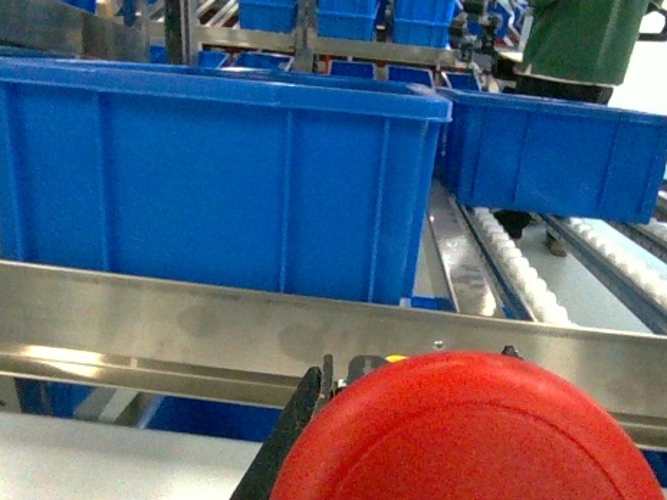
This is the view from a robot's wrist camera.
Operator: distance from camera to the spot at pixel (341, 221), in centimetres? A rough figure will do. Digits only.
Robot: 43
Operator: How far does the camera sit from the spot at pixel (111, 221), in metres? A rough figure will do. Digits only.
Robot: 0.45
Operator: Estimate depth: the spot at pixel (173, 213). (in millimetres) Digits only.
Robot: 441
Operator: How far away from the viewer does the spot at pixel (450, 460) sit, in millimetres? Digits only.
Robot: 62
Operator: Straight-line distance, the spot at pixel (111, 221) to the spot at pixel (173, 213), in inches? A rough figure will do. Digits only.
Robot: 2
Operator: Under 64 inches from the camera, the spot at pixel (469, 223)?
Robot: Yes.
